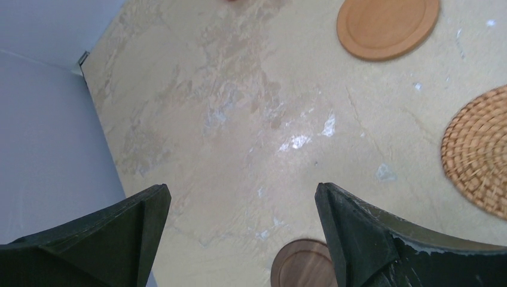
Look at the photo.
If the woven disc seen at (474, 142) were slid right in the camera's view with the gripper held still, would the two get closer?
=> no
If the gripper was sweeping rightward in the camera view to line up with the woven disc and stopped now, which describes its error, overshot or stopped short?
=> stopped short
